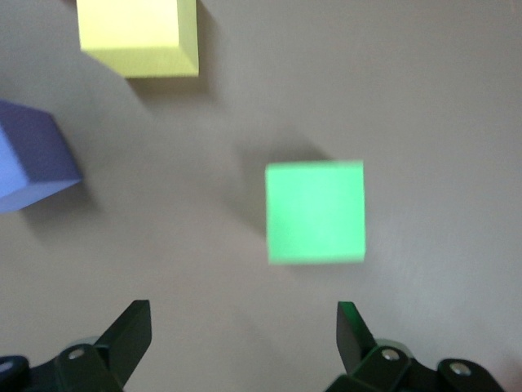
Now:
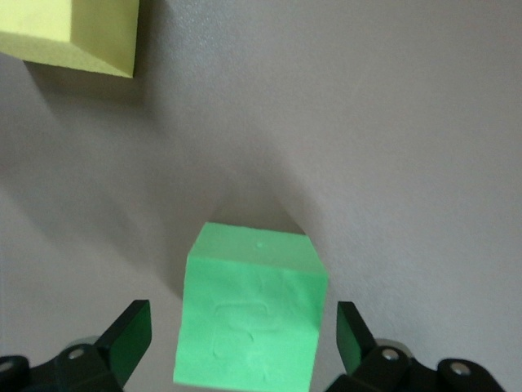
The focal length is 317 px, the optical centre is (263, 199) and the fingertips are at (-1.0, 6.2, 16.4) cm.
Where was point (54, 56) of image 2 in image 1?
[153, 65]
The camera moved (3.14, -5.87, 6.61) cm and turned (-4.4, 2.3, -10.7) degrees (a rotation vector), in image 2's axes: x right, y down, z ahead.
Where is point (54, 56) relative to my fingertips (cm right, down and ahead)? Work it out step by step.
Match in image 1: (153, 65)
Lens distortion: small
Corrected for the turn = (153, 65) rotated by (4.4, -2.3, 10.7) degrees = (165, 13)
Shift in x = 165 - 54 = 111 px
Pixels from centre = 165 - 263 = -98 px
Depth = (focal length * move right - pixels from centre * move ahead) / shift = (317 * 3.14 - (-98) * 6.61) / 111 = (995.38 - (-647.78)) / 111 = 1643.16 / 111 = 14.8 cm
Right of the camera = (x - centre x) * depth / focal length = (54 - 263) * 14.8 / 317 = -9.8 cm
Down from the camera = (y - centre y) * depth / focal length = (56 - 199) * 14.8 / 317 = -6.7 cm
Offset = (right, down, depth) - fingertips = (-9.8, -6.7, 14.8) - (-1.0, 6.2, 16.4) = (-8.8, -12.9, -1.6) cm
Between the fingers? no
